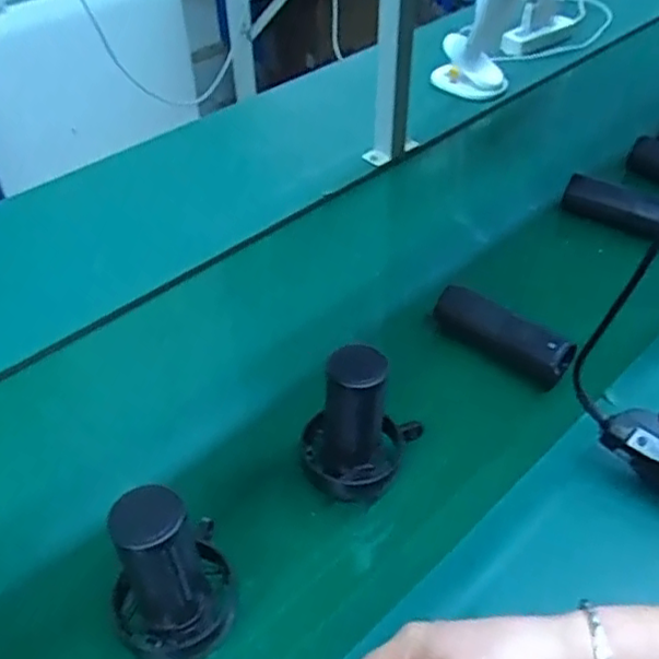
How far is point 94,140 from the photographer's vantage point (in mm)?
1787

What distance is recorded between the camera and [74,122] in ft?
5.712

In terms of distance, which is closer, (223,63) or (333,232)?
(333,232)

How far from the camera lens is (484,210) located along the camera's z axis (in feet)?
4.647

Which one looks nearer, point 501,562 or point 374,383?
point 374,383

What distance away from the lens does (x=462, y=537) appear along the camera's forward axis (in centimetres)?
72.4

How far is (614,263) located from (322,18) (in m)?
1.467

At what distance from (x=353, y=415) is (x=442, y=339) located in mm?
234

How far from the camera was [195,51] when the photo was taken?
1954 millimetres

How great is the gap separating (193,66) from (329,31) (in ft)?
1.467

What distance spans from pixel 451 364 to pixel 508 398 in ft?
0.239

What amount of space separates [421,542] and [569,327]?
475mm

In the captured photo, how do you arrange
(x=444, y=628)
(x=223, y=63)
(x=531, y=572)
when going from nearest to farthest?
(x=444, y=628) < (x=531, y=572) < (x=223, y=63)

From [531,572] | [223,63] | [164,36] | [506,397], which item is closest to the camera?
[531,572]

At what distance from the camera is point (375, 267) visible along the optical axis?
1018 mm

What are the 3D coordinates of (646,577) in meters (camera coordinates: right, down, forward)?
(0.293, 0.229, 0.651)

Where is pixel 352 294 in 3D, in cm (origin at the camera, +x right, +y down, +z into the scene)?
(3.3, -5.0, 100.5)

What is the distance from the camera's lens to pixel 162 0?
68.26 inches

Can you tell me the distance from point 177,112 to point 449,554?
1432 mm

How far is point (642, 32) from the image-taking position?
153.9 centimetres

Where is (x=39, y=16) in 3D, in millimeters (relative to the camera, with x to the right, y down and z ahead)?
(-628, -677, 1504)

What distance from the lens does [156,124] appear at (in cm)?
179.9

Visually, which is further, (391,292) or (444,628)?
(391,292)
